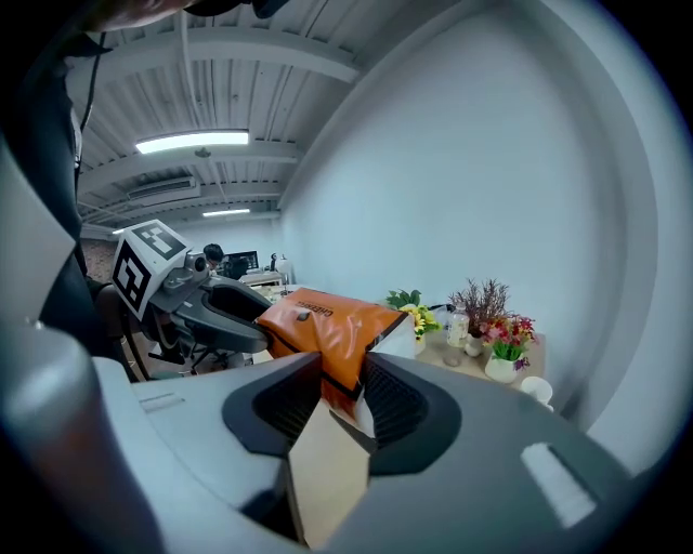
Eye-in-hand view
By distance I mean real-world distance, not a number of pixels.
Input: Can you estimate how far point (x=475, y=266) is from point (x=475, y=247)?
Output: 100 mm
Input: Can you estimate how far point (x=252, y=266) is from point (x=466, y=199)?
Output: 5095 mm
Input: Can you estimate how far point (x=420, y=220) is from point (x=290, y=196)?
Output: 3199 mm
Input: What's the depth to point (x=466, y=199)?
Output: 687 mm
